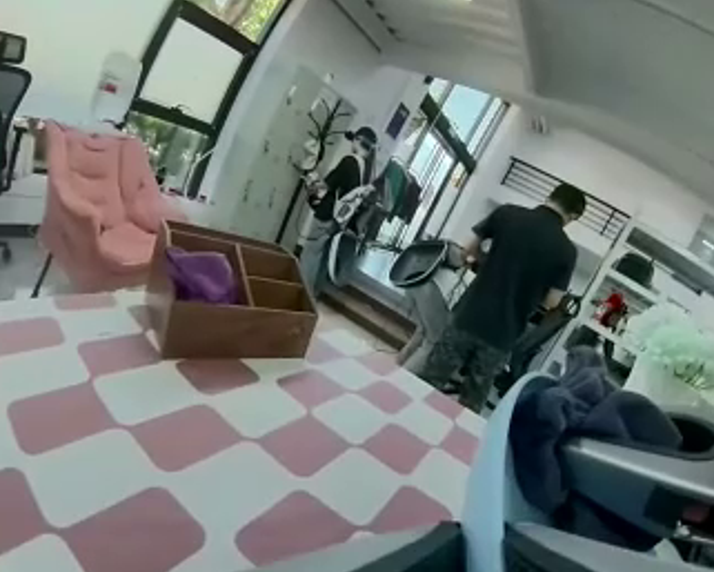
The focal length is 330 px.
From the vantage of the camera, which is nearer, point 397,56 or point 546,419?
point 546,419

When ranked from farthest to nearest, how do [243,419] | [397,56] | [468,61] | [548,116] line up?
[397,56] → [468,61] → [548,116] → [243,419]

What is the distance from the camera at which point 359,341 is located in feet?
2.081

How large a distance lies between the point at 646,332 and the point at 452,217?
18.807ft

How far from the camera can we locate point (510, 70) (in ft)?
9.426

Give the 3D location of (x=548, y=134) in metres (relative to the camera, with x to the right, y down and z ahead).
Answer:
(2.977, -2.715, 4.973)

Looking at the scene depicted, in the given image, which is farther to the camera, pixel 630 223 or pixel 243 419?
pixel 630 223

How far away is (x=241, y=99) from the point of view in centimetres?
309.7

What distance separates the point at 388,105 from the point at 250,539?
15.470 ft

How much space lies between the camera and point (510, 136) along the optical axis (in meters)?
5.291

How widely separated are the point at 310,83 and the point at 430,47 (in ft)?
4.858

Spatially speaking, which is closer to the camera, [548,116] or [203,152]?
[548,116]

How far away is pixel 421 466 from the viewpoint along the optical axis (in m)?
0.345

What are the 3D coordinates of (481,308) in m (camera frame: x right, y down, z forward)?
(0.535, 0.086, 1.408)

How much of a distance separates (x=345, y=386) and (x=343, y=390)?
0.044ft

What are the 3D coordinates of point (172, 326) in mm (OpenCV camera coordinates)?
(-203, 36, 375)

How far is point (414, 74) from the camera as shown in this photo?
425.3 cm

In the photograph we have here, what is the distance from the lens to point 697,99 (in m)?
1.509

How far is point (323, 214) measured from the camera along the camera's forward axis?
2.807 m

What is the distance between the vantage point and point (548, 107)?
8.836ft

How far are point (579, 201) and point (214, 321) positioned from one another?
1521 millimetres

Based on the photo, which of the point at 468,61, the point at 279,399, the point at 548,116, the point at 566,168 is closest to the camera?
the point at 279,399

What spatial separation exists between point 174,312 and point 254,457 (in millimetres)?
178
